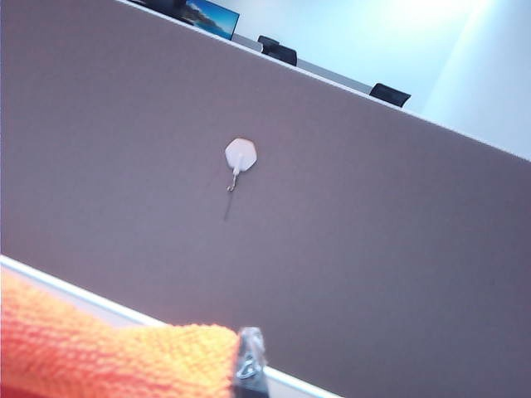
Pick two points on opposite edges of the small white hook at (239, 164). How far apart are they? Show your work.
True size ≈ 2.7 cm
Opposite edges: (228, 165), (255, 163)
Size in the image = √((255 − 228)² + (165 − 163)²) = 27 px
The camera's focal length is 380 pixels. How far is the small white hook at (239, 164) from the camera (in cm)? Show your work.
Distance = focal length × true size / size in the image = 380 × 2.7 / 27 = 38.0 cm
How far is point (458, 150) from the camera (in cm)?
33.6
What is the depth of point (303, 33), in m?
3.455
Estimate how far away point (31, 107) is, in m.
0.386
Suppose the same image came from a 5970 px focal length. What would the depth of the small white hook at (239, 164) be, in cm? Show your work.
Distance = focal length × true size / size in the image = 5970 × 2.7 / 27 = 597.0 cm
